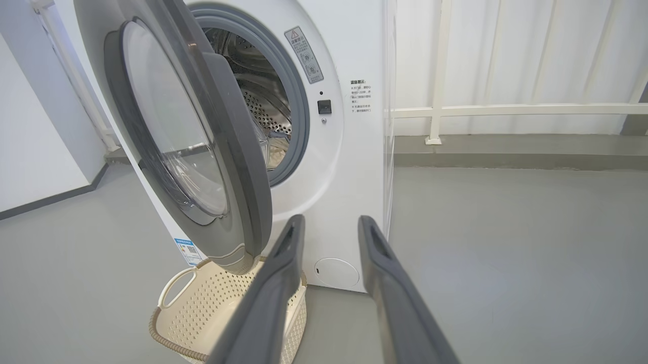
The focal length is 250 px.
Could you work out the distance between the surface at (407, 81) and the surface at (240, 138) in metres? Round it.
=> about 1.04 m
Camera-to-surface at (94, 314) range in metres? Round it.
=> about 0.62 m
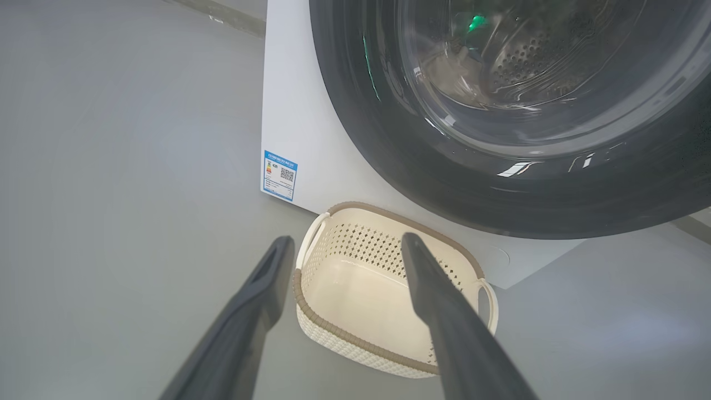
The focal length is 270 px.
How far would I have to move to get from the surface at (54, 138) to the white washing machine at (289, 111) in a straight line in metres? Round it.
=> about 0.51 m
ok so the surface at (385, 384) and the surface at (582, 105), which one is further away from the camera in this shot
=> the surface at (385, 384)
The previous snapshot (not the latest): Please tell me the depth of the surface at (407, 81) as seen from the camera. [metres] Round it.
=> about 1.07 m
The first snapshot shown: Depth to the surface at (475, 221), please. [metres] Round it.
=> about 0.78 m
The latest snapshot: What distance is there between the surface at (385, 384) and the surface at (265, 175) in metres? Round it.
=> about 0.41 m
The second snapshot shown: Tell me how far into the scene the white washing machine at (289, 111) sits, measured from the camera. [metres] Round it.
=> about 0.41 m
